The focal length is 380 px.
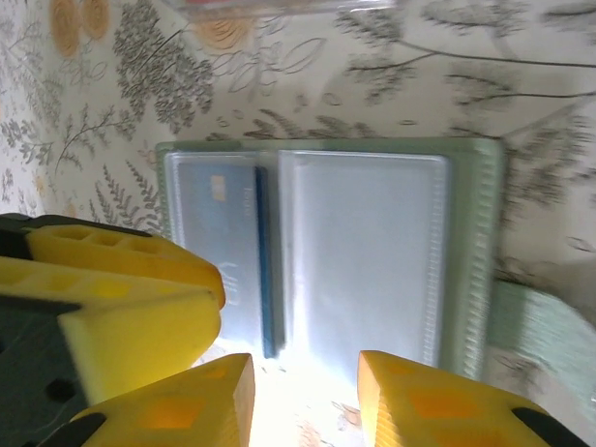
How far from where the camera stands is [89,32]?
0.223 meters

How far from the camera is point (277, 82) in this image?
14.6 centimetres

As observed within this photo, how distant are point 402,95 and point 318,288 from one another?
0.243 feet

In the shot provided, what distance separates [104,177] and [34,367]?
18.9 cm

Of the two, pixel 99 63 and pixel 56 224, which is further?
pixel 99 63

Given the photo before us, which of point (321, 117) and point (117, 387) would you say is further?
point (321, 117)

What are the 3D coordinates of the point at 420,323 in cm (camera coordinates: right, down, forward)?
(3.9, 3.2, 12.1)

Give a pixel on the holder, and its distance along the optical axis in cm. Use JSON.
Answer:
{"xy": [473, 256], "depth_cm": 11.4}

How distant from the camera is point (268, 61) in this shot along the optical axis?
147 millimetres

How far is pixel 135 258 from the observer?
0.405 ft

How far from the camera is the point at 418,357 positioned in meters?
0.124

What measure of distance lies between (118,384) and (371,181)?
0.090m

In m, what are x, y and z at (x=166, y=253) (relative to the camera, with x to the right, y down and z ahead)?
(-0.045, 0.011, 0.131)

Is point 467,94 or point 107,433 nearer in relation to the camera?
point 107,433

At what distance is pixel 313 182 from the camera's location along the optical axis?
5.33 inches

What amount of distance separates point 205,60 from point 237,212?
2.75 inches

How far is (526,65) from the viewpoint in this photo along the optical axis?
0.097 m

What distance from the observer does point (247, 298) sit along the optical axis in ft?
0.550
